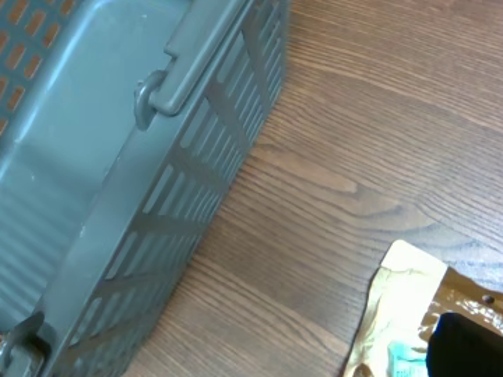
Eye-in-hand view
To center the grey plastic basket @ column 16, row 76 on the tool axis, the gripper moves 6.7 in to the left and 1.3 in down.
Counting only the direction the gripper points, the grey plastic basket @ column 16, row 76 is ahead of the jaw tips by 14.4 in.
